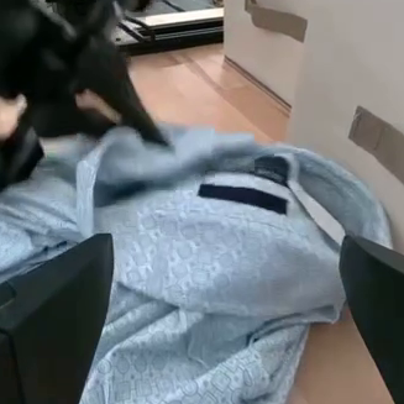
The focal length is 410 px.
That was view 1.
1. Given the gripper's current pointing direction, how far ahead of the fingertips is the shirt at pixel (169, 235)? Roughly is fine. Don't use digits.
ten centimetres
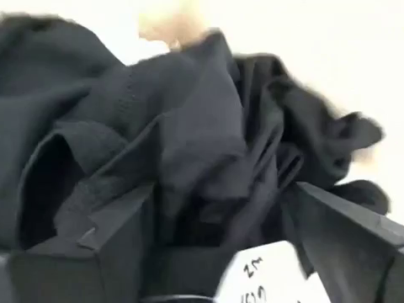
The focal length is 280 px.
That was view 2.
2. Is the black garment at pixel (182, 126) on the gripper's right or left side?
left
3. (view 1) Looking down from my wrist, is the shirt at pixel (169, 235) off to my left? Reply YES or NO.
YES
